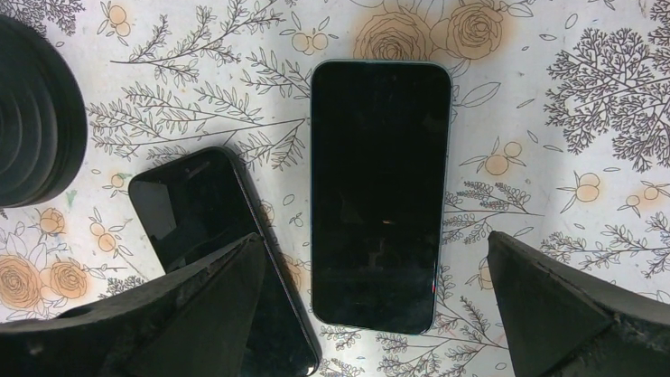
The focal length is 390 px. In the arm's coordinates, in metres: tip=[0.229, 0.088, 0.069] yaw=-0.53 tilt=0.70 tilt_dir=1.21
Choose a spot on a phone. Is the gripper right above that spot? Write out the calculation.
Phone: pixel (380, 102)
Where the gripper would land: (392, 207)
Offset right in the picture ≈ -0.006 m
Offset up in the picture ≈ 0.053 m
Picture right, in the arm's axes = (cos(yaw), sin(yaw)) = (cos(-0.53), sin(-0.53)) = (0.863, -0.506)
Picture up, in the arm's axes = (-sin(yaw), cos(yaw)) = (0.506, 0.863)
Move = offset right * picture right + offset up * picture up = -0.006 * (0.863, -0.506) + 0.053 * (0.506, 0.863) = (0.022, 0.049) m
New position = tip + move = (0.229, 0.088) + (0.022, 0.049) = (0.251, 0.137) m
Distance to move = sqrt(0.022^2 + 0.049^2) = 0.054 m
Lined up (within 0.02 m)? 0.054 >= 0.02, so no
